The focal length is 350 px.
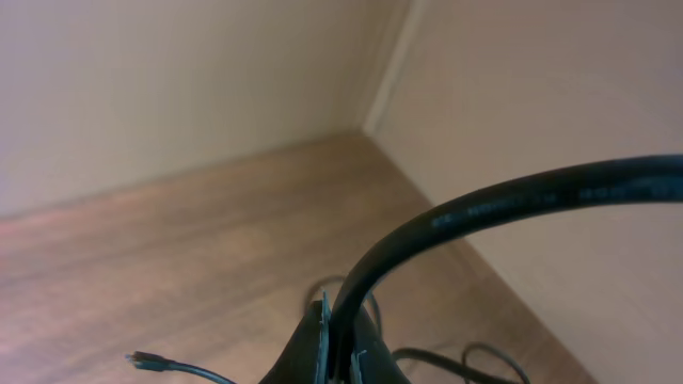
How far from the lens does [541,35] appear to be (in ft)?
1.50

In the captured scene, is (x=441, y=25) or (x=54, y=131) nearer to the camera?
(x=54, y=131)

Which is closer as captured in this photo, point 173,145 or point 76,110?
point 76,110

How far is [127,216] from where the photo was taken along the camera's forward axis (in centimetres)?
49.4

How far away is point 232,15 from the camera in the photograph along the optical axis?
0.43m

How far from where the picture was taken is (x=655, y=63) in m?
0.38

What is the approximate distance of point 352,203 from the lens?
2.035 ft

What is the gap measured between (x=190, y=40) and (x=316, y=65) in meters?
0.21

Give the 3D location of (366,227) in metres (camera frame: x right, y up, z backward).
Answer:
(0.048, -0.062, -0.590)

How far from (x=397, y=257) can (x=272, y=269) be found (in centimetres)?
45.4

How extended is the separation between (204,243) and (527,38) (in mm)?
535

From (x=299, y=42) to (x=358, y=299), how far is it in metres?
0.52

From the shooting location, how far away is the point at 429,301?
1.718ft

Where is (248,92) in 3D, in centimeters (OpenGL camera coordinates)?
(-13.9, 15.3, -53.4)

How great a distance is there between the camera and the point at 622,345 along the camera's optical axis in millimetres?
467

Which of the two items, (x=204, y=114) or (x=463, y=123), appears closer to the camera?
(x=204, y=114)

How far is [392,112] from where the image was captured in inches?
27.30

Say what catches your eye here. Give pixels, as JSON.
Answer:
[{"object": "held cable", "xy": [512, 203]}]
